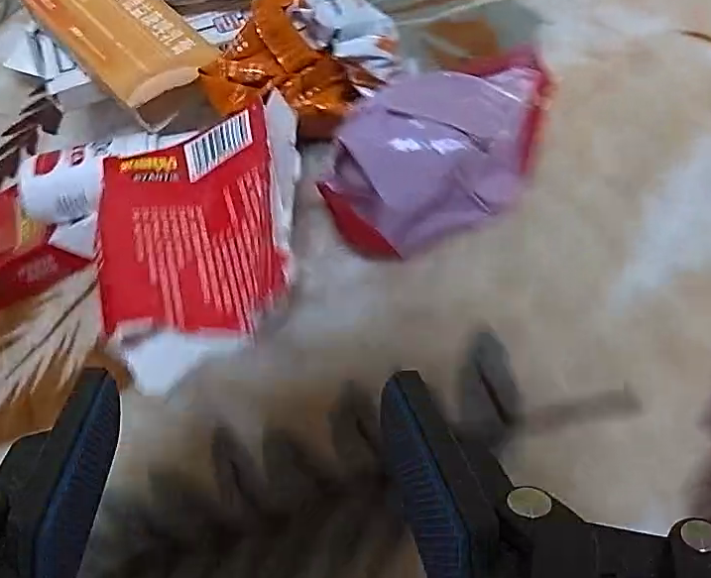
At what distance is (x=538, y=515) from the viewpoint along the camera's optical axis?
0.267 ft

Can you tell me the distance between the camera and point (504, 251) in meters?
0.179

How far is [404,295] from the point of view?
0.183m

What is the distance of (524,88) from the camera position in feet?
0.605

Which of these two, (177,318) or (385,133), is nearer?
(385,133)

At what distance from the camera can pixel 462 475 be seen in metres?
0.091

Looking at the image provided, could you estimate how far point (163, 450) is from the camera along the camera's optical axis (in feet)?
0.606

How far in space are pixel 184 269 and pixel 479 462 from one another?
129 millimetres

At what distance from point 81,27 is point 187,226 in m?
0.107

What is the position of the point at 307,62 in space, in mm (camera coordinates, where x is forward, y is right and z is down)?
(209, -16, -81)

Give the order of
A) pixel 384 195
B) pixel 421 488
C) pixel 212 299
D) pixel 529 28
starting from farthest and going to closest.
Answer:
1. pixel 529 28
2. pixel 212 299
3. pixel 384 195
4. pixel 421 488

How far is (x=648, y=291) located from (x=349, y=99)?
0.393 ft

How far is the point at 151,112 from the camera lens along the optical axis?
0.706 feet

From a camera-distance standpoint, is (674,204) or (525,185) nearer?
(674,204)

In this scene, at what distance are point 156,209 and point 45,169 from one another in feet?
0.193

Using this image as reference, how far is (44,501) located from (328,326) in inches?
4.65

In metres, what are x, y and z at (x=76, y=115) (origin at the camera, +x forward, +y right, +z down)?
(0.305, -0.154, -0.096)

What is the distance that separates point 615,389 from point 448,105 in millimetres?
92

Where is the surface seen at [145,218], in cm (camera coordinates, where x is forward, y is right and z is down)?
(20.0, -7.2, -2.4)

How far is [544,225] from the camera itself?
0.584ft

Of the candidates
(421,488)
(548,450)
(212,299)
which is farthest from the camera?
(212,299)

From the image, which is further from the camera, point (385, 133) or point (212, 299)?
point (212, 299)

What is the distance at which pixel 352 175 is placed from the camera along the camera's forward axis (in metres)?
0.179
